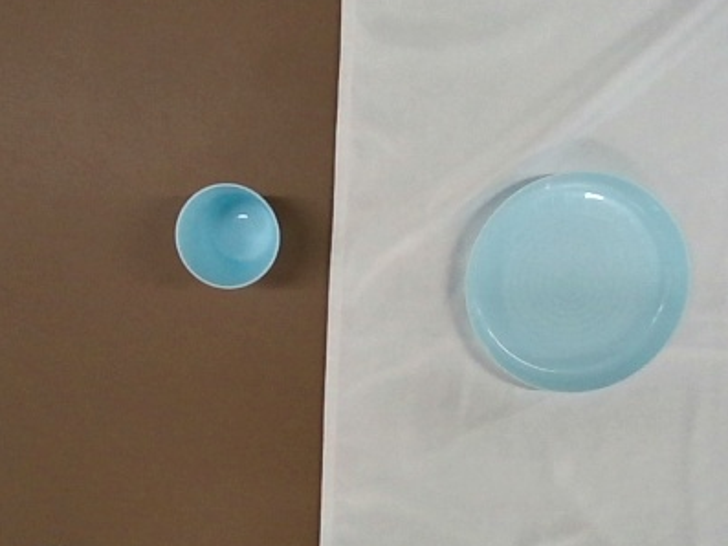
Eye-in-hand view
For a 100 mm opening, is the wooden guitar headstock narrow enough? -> I can't find the wooden guitar headstock in this picture.
Where in the image do you see a can, and how far from the camera (in mm)? -> I can't tell, because I don't see any can.
Give the pixel coordinates of a blue plate. -> (576,279)
